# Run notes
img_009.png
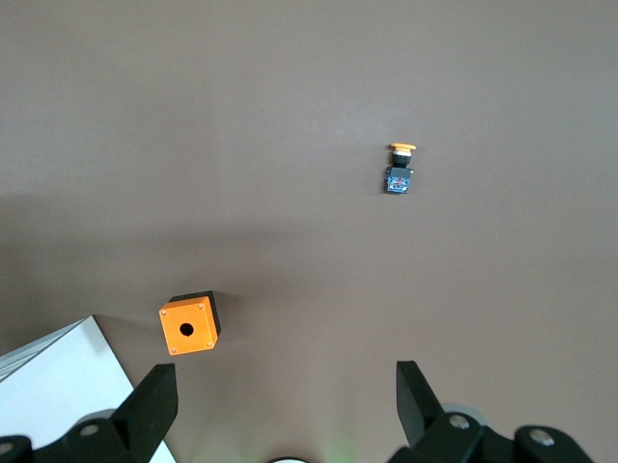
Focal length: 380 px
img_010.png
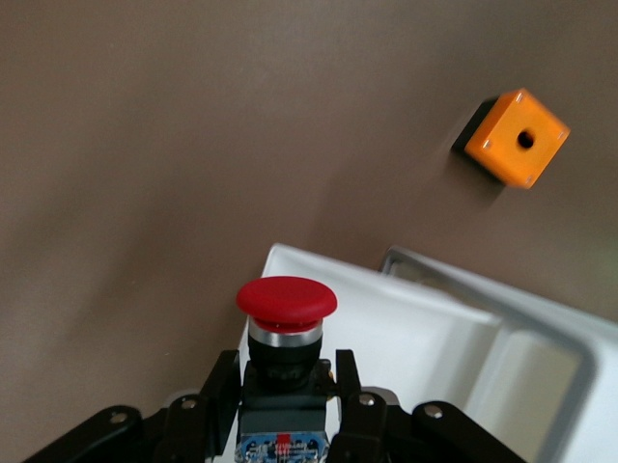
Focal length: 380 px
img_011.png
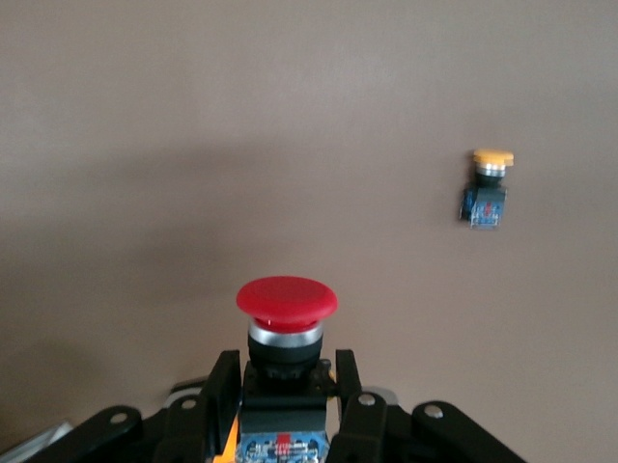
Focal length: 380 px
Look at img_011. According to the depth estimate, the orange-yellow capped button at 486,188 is 389 mm from the camera.
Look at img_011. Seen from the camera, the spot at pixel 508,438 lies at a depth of 526 mm.
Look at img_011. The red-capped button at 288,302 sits 137 mm from the camera.
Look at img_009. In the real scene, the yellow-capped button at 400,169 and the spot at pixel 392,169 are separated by 12 mm, point to point.
